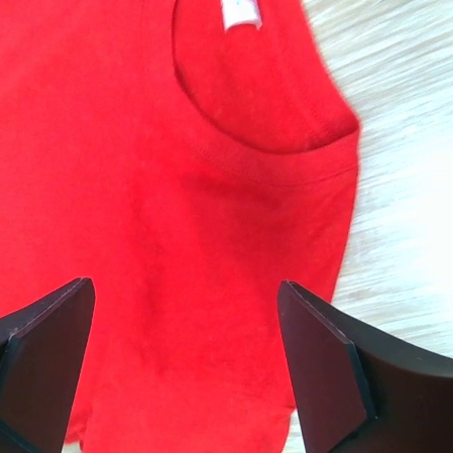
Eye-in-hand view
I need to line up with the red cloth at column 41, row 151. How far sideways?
left 104 mm
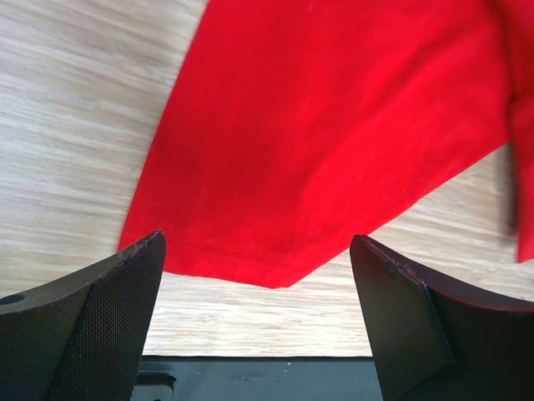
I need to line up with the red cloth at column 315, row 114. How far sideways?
right 32 mm
